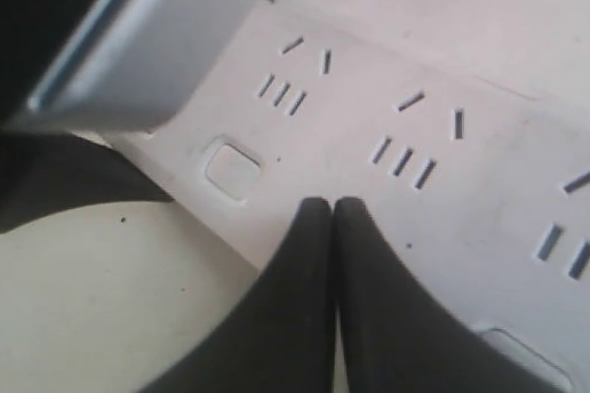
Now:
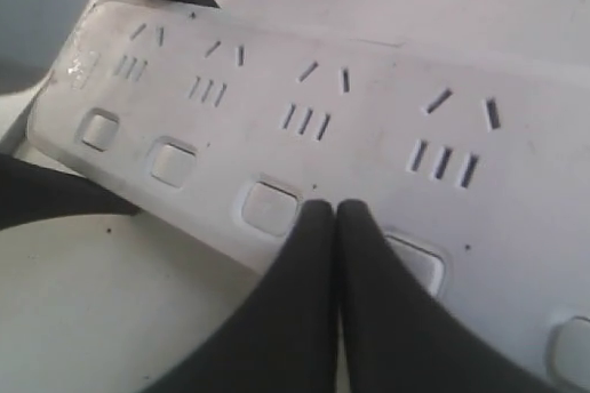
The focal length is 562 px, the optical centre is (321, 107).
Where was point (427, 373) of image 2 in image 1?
on the gripper
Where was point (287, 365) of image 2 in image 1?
on the gripper
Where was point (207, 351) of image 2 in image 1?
on the gripper
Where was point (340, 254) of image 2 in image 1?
on the gripper
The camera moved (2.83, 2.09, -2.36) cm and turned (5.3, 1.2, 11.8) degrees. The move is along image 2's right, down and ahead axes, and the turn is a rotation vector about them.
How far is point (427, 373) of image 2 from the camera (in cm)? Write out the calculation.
In image 1: it moves with the camera, so can't triangulate
Estimated depth ~ 6.6 cm
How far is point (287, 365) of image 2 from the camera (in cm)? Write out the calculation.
In image 1: it moves with the camera, so can't triangulate
Estimated depth ~ 6.6 cm
